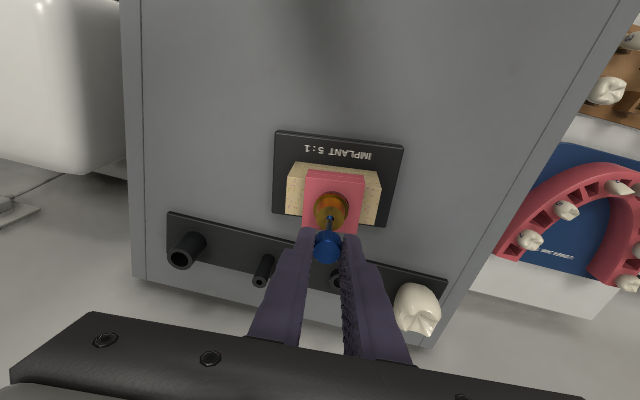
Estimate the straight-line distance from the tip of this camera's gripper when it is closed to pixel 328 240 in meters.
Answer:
0.012

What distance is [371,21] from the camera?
269 mm

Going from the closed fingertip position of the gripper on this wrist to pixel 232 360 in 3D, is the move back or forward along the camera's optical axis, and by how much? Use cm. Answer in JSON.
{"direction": "back", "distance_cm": 14.1}

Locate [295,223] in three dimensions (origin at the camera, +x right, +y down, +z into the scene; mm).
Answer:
(-31, 30, 366)

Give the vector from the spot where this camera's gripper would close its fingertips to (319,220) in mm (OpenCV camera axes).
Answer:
(-6, -16, 39)

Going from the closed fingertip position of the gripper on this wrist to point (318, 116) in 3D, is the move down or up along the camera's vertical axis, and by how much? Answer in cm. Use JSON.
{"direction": "up", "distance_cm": 12.4}

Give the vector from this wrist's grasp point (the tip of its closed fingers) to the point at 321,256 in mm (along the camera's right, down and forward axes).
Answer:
(-4, 6, -6)

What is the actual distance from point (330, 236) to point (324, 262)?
2.0 centimetres

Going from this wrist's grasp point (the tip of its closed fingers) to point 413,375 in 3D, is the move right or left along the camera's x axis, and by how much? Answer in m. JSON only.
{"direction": "right", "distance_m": 0.018}

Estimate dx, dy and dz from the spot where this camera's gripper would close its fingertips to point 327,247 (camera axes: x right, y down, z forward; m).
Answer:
(0.000, -0.001, -0.009)

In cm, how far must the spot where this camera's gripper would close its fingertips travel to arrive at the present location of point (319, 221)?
4.3

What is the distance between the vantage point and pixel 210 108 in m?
0.313

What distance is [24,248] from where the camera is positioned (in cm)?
44.2

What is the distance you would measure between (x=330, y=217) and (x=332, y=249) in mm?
48

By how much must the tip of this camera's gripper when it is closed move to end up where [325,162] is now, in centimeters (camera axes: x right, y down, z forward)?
(0.1, -7.4, 10.7)

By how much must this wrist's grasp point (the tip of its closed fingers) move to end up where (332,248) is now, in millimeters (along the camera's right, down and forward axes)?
(3, 0, -9)

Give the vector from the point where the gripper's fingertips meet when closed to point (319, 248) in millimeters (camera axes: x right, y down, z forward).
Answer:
(-6, 0, -8)

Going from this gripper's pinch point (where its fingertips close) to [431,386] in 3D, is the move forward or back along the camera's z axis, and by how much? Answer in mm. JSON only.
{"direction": "back", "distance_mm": 138}

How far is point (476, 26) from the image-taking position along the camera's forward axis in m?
0.264
